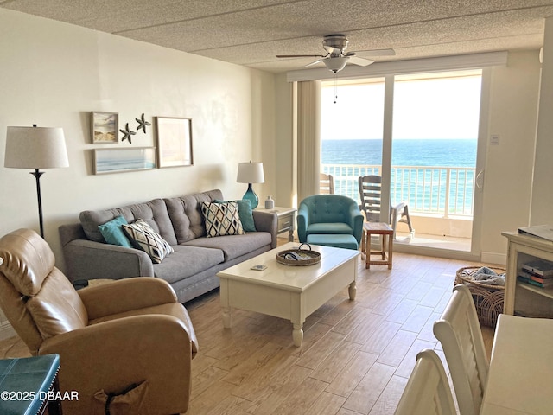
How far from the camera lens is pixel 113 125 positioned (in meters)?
3.92

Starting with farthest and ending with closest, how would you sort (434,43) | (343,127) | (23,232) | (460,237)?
1. (343,127)
2. (460,237)
3. (434,43)
4. (23,232)

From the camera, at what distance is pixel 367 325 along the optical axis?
341 centimetres

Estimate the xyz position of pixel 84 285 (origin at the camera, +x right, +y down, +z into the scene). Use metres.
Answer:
(-1.50, 0.61, 3.43)

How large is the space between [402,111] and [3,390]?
759 centimetres

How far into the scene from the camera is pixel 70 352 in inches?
78.8

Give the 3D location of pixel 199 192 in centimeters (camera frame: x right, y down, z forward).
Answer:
(-89, -17, 505)

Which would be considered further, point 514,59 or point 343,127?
point 343,127

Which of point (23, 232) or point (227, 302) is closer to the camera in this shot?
point (23, 232)

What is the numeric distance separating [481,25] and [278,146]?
322 cm

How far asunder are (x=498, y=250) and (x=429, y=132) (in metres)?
3.69

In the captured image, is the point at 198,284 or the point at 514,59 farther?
the point at 514,59

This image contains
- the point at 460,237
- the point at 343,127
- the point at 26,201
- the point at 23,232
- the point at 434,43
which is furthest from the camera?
the point at 343,127

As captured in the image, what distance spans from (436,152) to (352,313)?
1131cm

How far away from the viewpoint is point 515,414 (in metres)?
1.11

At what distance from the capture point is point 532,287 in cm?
303

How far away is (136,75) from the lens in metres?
4.16

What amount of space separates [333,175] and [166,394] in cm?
537

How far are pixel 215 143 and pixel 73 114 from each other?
6.22 ft

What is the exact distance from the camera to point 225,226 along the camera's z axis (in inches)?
180

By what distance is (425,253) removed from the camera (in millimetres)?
5492

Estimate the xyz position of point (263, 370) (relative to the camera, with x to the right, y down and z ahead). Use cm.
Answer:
(-8, 102, 275)

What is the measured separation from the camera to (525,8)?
3.13 m
